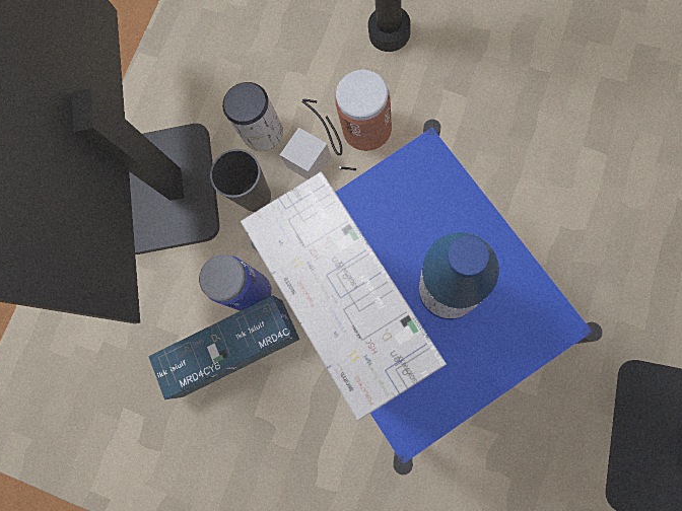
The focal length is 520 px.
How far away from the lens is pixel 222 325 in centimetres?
79.8

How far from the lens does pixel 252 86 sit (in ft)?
2.72

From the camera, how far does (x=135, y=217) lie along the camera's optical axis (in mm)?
915

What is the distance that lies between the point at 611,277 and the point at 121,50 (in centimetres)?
175.6

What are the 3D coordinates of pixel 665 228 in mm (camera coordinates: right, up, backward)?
(516, 43, -814)

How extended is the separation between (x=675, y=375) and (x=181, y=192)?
0.83 m

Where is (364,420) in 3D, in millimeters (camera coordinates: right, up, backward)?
(37, -255, -808)

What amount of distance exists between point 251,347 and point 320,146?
33.7 cm

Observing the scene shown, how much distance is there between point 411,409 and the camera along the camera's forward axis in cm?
54.5

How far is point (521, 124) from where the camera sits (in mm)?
879

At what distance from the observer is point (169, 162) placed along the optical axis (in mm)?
878

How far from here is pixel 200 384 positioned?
808mm

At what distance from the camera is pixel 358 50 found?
3.097 feet

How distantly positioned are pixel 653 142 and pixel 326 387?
66.8 centimetres

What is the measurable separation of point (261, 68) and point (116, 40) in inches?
9.63

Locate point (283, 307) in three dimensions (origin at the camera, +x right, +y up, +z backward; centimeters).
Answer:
(-9.2, -8.4, -83.9)

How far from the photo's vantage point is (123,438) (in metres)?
0.85

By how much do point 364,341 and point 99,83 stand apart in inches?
23.66
